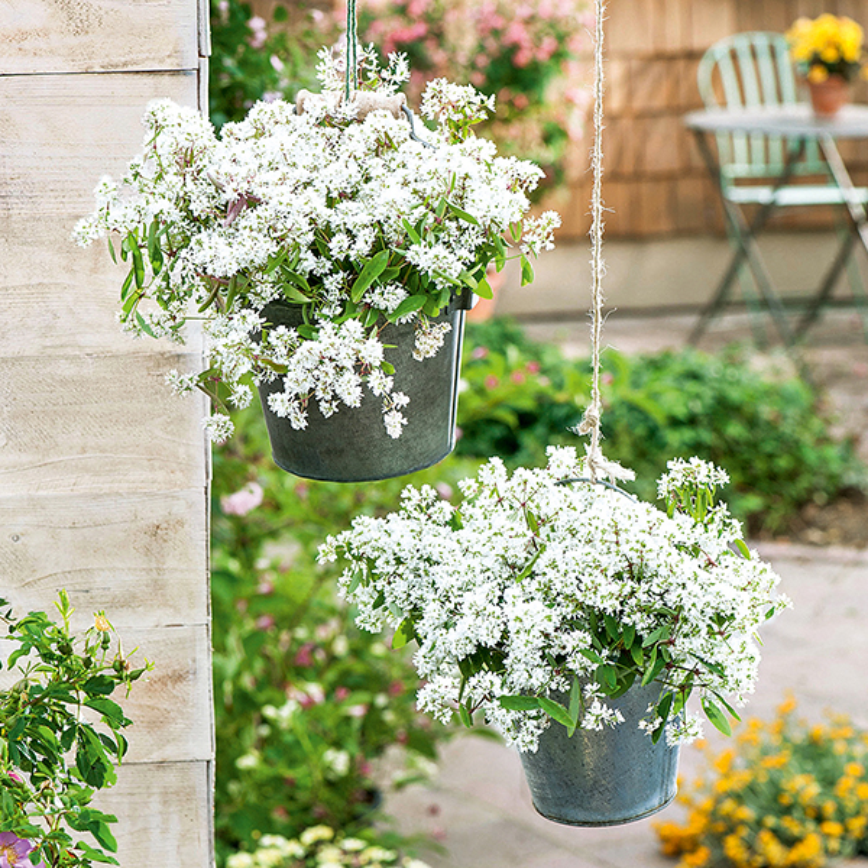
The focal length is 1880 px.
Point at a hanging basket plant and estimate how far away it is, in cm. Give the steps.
Location: (323, 259)
Opposite edges: (84, 220), (527, 281)
Span in pixels = √((527 − 84)² + (281 − 220)²) = 447 px
Physical span ≈ 37.3 cm
Depth = focal length × physical span ÷ span in pixels = 1880 × 37.3 ÷ 447 = 156.9 cm
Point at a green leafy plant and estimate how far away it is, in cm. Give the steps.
Location: (563, 595)
Opposite edges: (320, 556), (780, 608)
Span in pixels = √((780 − 320)² + (608 − 556)²) = 463 px
Physical span ≈ 38.8 cm
Depth = focal length × physical span ÷ span in pixels = 1880 × 38.8 ÷ 463 = 157.5 cm
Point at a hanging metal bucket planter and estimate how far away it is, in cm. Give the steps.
Location: (365, 423)
Opposite edges: (275, 463), (459, 369)
Span in pixels = √((459 − 275)² + (463 − 369)²) = 207 px
Physical span ≈ 18.0 cm
Depth = focal length × physical span ÷ span in pixels = 1880 × 18.0 ÷ 207 = 163.5 cm
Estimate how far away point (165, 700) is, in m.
1.739
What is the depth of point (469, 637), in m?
1.570
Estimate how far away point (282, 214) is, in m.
1.538
